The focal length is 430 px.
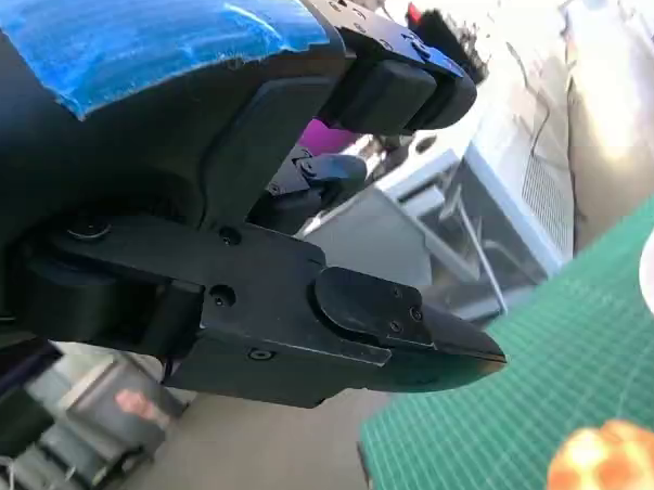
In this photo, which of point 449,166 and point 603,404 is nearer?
point 603,404

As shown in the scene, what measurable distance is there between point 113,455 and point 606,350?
9.404ft

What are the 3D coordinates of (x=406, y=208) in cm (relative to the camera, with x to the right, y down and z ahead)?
(22.0, -10.1, 119.3)

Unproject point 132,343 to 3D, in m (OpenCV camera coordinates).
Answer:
(-0.032, 0.016, 0.069)

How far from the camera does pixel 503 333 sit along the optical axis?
0.411m

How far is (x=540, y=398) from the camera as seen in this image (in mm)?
317

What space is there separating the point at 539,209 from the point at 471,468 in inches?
55.49

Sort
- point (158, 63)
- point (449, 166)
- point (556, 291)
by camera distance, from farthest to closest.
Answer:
point (449, 166) > point (556, 291) > point (158, 63)

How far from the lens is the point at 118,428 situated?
8.320 feet

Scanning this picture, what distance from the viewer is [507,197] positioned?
1.362 m

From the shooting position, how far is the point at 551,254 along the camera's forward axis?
141.5 cm

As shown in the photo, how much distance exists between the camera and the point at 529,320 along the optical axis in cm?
40.2

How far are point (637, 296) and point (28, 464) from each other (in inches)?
113.11

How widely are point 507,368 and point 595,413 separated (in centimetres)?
9.3

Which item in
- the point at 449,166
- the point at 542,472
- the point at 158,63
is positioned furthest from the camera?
the point at 449,166

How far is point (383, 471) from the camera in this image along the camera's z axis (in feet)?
1.184

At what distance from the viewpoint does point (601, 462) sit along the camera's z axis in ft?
0.656

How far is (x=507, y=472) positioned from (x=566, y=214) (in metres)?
1.709

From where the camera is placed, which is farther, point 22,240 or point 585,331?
point 585,331

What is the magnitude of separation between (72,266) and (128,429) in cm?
300.3

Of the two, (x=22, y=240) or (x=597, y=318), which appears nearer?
(x=22, y=240)

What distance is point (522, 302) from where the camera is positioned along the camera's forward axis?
1.419 ft

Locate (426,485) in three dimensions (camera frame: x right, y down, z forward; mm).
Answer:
(76, 182, 318)
